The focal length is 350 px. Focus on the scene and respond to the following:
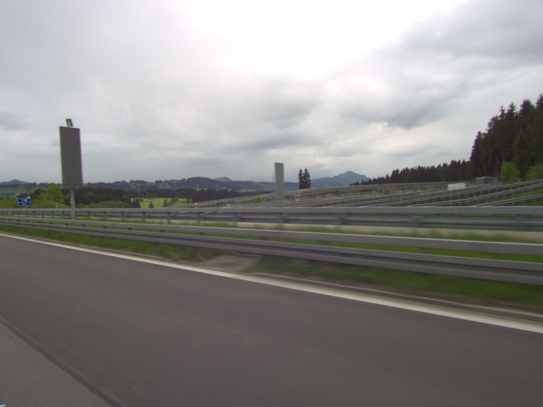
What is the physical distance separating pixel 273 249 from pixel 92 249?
314 inches

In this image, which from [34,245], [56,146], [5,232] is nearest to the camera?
[34,245]

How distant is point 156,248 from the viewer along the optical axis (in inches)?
412

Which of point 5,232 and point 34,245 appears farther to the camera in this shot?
point 5,232

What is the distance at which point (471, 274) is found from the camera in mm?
5521

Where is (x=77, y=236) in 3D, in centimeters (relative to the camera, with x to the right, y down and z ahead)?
(-816, 137, 1423)

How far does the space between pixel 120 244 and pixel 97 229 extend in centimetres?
404

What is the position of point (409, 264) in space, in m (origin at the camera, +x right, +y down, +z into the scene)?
(2.31, 0.99, 6.04)

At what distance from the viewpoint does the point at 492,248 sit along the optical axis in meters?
5.58

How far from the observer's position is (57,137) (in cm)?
1772

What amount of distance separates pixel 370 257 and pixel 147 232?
744 centimetres

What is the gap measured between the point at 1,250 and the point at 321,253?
12469 millimetres

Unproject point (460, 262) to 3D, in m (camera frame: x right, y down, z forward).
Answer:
(2.95, 0.90, 5.71)

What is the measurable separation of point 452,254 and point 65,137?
19.2 meters

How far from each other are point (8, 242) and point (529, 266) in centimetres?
1907

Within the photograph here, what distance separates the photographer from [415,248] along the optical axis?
6.72m

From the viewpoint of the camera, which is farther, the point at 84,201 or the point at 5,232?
the point at 84,201

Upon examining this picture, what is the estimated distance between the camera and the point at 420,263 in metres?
6.00

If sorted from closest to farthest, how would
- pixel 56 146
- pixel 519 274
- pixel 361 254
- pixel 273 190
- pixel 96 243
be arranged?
pixel 519 274, pixel 361 254, pixel 96 243, pixel 56 146, pixel 273 190

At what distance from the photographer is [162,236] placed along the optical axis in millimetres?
10612

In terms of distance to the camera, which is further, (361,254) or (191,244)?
(191,244)

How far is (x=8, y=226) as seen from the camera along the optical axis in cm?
2144

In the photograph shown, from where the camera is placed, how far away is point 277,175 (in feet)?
109
